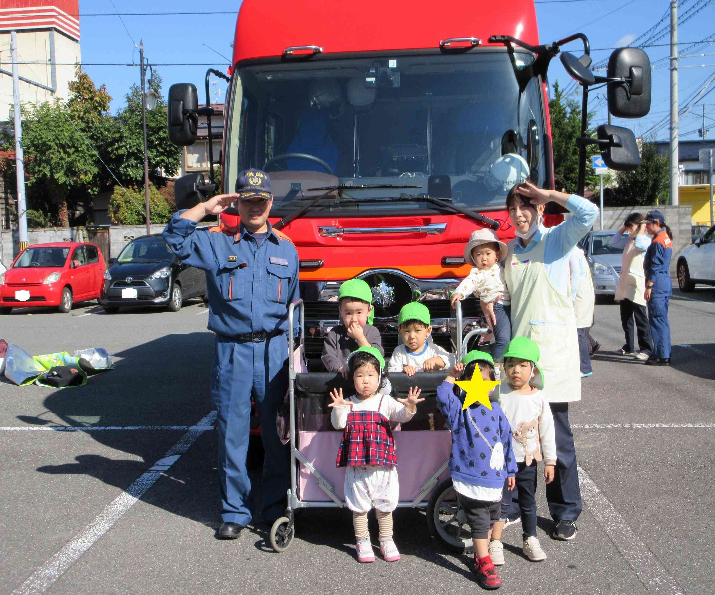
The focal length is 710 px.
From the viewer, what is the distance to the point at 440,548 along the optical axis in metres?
3.86

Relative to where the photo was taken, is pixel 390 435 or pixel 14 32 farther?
pixel 14 32

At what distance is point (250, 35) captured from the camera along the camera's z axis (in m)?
5.20

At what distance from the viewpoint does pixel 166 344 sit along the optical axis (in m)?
11.5

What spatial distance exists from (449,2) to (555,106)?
25.8 m

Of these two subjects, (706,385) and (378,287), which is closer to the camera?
(378,287)

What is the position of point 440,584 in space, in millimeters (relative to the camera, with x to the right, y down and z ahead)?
(401, 1387, 3434)

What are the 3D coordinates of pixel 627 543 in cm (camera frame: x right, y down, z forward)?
(145, 133, 383)

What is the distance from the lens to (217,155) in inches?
1037

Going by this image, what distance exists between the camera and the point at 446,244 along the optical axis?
4.51 meters

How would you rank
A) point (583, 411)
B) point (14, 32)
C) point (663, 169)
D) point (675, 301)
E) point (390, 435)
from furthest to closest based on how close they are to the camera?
point (663, 169) → point (14, 32) → point (675, 301) → point (583, 411) → point (390, 435)

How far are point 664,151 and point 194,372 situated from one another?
43.8 m

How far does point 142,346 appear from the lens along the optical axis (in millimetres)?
11305

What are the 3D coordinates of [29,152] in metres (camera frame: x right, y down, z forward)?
(-15.06, -6.68, 32.69)

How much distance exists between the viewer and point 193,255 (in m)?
3.94

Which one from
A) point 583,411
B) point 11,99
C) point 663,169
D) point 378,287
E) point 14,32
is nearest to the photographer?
point 378,287

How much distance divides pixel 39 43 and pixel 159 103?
15105mm

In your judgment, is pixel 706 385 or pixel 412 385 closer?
pixel 412 385

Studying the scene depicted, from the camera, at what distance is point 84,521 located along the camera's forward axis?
429cm

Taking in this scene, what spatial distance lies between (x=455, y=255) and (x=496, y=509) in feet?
5.33

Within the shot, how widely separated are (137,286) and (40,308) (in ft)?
12.5

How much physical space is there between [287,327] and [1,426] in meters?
3.90

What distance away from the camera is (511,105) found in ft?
16.4
